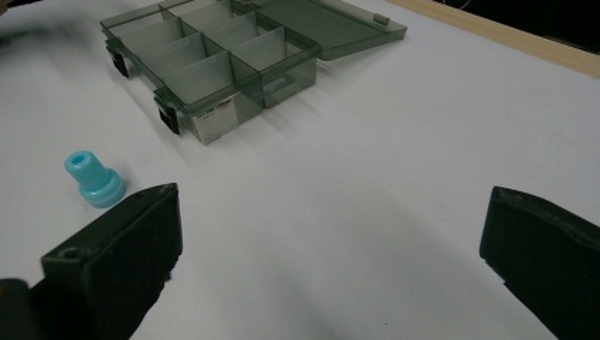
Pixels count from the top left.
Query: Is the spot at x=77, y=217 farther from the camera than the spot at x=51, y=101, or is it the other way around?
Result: the spot at x=51, y=101
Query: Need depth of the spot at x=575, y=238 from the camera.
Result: approx. 62 mm
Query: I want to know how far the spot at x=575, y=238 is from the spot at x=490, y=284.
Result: approx. 130 mm
